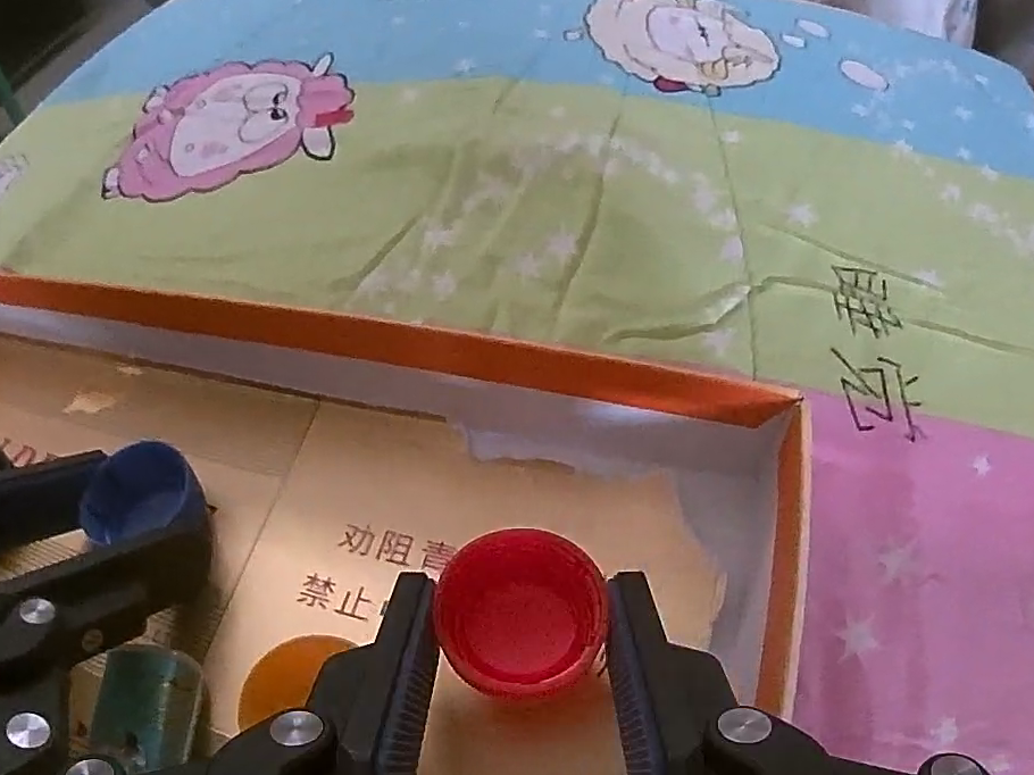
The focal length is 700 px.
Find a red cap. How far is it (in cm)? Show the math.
Position in the image: (524, 600)
Edges: (520, 528), (520, 698)
Size in the image = 698 − 528 = 170 px
Real size ≈ 2.9 cm
Distance from the camera = focal length × real size / size in the image = 700 × 2.9 / 170 = 11.9 cm
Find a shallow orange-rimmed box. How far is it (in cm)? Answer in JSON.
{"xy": [732, 436], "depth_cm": 13.8}
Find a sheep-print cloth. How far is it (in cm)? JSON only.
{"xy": [839, 206], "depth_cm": 21.2}
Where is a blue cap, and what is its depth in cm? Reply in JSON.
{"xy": [144, 488], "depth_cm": 15.0}
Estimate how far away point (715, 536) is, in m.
0.141
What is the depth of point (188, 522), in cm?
13.7
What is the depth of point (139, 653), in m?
0.122
